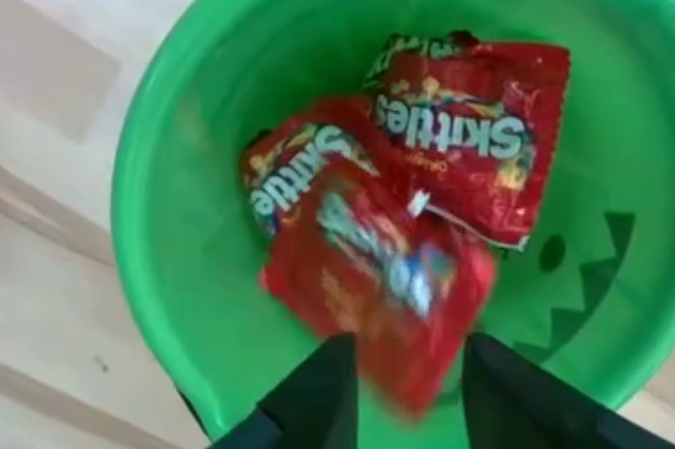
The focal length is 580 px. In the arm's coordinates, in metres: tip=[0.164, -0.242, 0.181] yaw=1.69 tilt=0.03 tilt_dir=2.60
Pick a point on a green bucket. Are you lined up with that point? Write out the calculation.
Green bucket: at (658, 182)
Spot straight below the gripper: (396, 235)
Offset right in the image ≈ 0.079 m
Offset up in the image ≈ 0.020 m
Image right, in the arm's axes = (cos(yaw), sin(yaw)) = (cos(1.69), sin(1.69)) = (-0.119, 0.993)
Image up, in the arm's axes = (-sin(yaw), cos(yaw)) = (-0.993, -0.119)
Move = offset right × image right + offset up × image up = 0.079 × (-0.119, 0.993) + 0.020 × (-0.993, -0.119) = (-0.029, 0.076) m
Target = tip + move = (0.164, -0.242) + (-0.029, 0.076) = (0.135, -0.166) m
Distance to move = √((-0.029)² + 0.076²) = 0.081 m
Lined up (within 0.02 m)? 0.081 ≥ 0.02, so no
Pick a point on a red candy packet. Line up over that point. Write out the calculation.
Red candy packet: at (382, 289)
Spot straight below the gripper: (396, 235)
Offset right in the image ≈ -0.005 m
Offset up in the image ≈ -0.018 m
Image right, in the arm's axes = (cos(yaw), sin(yaw)) = (cos(1.69), sin(1.69)) = (-0.119, 0.993)
Image up, in the arm's axes = (-sin(yaw), cos(yaw)) = (-0.993, -0.119)
Move = offset right × image right + offset up × image up = -0.005 × (-0.119, 0.993) + (-0.018) × (-0.993, -0.119) = (0.018, -0.003) m
Target = tip + move = (0.164, -0.242) + (0.018, -0.003) = (0.182, -0.245) m
Distance to move = √(0.018² + (-0.003)²) = 0.018 m
Lined up already (within 0.02 m)? 0.018 < 0.02, so yes
